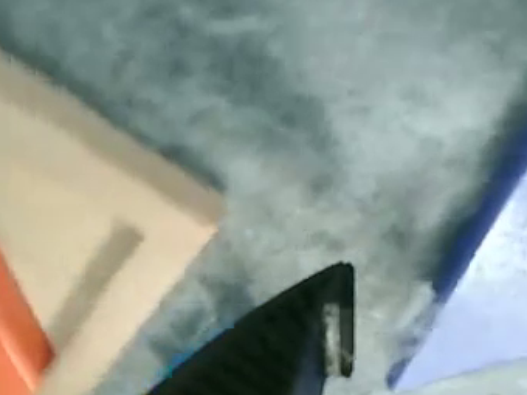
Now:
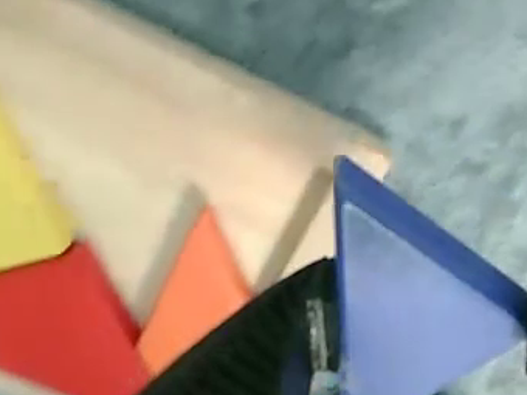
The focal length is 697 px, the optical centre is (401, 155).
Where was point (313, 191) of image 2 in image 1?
[119, 243]
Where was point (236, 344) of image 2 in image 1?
on the gripper
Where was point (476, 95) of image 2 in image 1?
[341, 156]
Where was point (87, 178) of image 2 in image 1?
out of view
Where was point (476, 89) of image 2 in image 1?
[341, 148]
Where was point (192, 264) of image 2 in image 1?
out of view
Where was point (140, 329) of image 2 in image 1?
out of view
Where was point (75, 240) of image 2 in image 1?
out of view
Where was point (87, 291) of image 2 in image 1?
out of view
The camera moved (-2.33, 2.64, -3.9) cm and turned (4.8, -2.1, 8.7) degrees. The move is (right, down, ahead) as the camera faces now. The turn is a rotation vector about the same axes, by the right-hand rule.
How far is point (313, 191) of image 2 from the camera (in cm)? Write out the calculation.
In image 1: (119, 243)
Lens distortion: small
With the camera's turn undone = (119, 243) rotated by (-4.8, 2.1, -8.7) degrees = (165, 341)
Disparity in y = 341 − 191 = 150 px
Pixels from centre = 341 − 155 = 186 px
Depth = (focal length × move down − pixels from centre × move ahead) / disparity = (697 × 2.64 − 186 × (-3.9)) / 150 = (1840.08 − (-725.4)) / 150 = 2565.48 / 150 = 17.1 cm
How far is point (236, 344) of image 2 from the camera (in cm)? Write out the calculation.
In image 1: it moves with the camera, so can't triangulate
Estimated depth ≈ 9.9 cm
